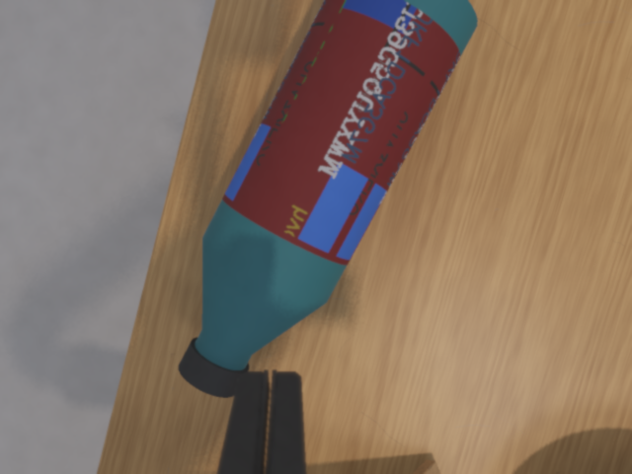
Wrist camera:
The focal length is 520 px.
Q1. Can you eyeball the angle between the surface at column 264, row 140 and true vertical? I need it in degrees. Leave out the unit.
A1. 43

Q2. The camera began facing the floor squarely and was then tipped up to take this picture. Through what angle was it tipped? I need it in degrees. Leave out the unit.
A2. 6

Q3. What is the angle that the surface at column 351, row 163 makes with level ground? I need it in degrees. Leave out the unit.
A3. 26

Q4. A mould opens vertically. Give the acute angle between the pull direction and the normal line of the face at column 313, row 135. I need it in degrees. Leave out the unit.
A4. 8

